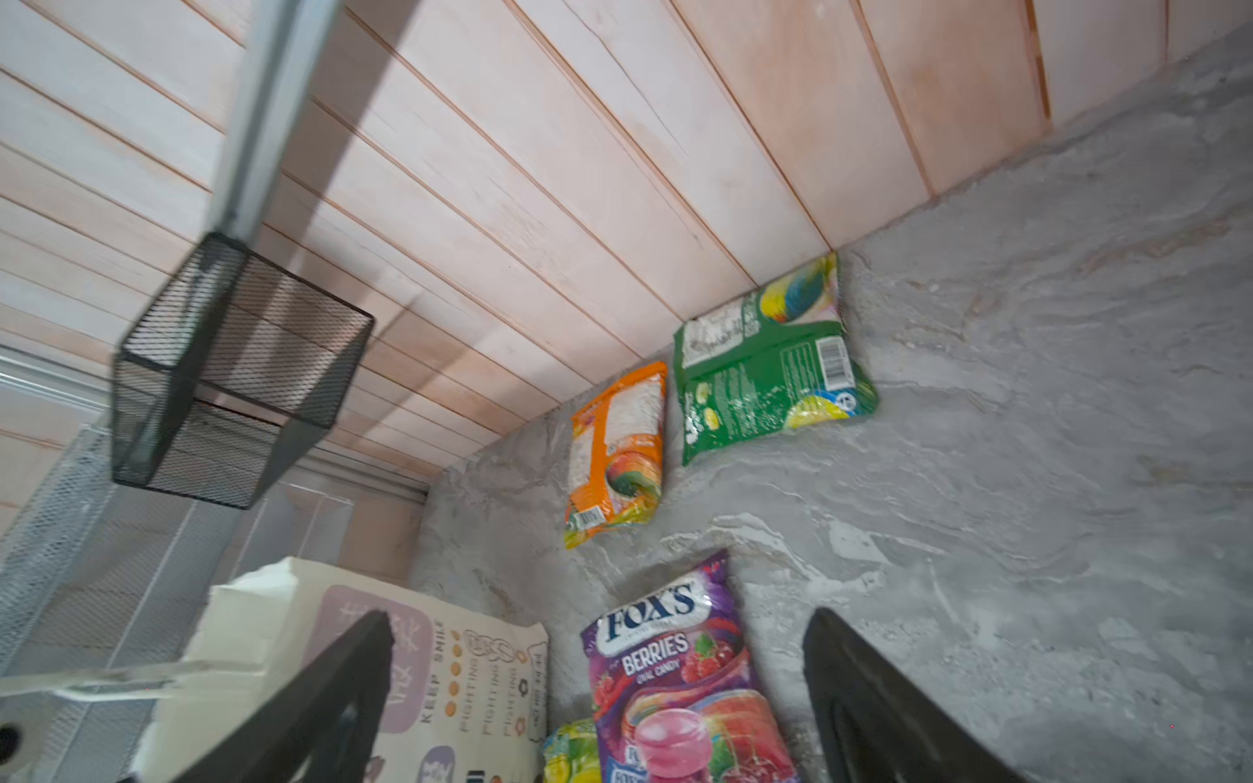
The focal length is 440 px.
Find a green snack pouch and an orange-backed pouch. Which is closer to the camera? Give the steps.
Green snack pouch: pixel (767, 373), depth: about 34.5 cm
Orange-backed pouch: pixel (615, 447), depth: about 43.1 cm
Compare the depths: 34.5 < 43.1
Closer to the camera: green snack pouch
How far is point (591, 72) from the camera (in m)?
0.287
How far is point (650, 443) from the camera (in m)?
0.413
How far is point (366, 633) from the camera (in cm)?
7.9
